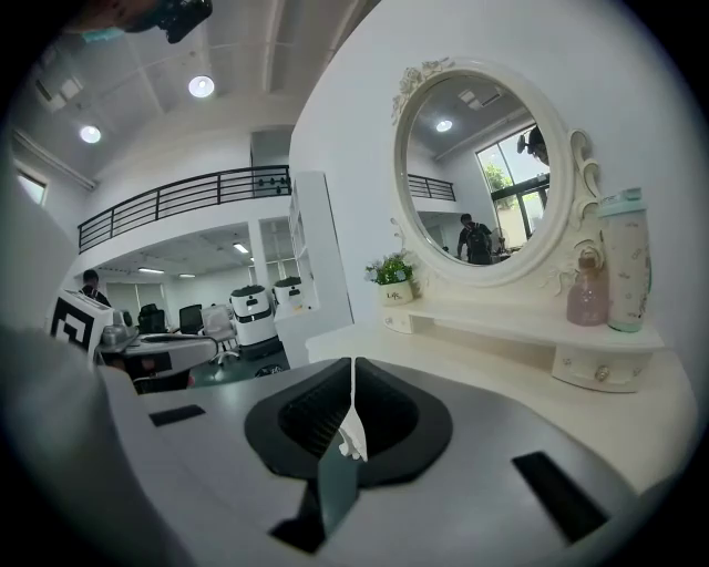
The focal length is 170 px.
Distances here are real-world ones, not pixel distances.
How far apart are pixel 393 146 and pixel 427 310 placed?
1.865 feet

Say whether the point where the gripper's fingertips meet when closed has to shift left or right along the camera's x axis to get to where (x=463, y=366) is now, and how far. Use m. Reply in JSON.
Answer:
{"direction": "right", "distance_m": 0.236}

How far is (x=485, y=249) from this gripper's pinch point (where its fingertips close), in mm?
447

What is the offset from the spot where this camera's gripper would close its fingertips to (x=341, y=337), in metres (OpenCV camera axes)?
(-0.048, 0.164, 0.514)

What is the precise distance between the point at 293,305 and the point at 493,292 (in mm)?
2405

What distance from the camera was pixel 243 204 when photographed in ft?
9.099

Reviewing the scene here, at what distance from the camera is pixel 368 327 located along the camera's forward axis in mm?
674

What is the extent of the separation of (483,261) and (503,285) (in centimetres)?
8.4

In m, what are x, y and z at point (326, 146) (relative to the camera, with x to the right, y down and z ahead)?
(-0.236, -1.062, 1.110)

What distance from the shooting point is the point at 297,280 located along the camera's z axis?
2476mm

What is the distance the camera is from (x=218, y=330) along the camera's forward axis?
2224 millimetres

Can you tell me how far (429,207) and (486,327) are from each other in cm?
39.5

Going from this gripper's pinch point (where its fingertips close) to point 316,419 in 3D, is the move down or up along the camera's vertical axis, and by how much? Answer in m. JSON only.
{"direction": "down", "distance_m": 0.019}

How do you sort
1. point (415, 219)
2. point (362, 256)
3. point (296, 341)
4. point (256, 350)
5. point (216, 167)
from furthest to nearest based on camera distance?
point (216, 167)
point (256, 350)
point (296, 341)
point (362, 256)
point (415, 219)

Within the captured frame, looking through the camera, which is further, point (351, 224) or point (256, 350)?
point (256, 350)

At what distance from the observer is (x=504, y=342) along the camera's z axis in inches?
12.37

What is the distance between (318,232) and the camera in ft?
4.149

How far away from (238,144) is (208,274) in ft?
10.621

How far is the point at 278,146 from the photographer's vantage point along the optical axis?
3189 mm

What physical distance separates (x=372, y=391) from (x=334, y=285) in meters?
1.238

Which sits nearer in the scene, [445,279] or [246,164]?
[445,279]

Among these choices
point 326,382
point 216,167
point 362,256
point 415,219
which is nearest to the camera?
point 326,382

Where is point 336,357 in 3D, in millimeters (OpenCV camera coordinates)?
(-60, 230, 476)

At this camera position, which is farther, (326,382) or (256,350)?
(256,350)

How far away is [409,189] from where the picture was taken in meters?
0.542

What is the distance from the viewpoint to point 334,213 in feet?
4.160

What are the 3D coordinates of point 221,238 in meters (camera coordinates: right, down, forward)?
(-3.036, -0.947, 3.117)
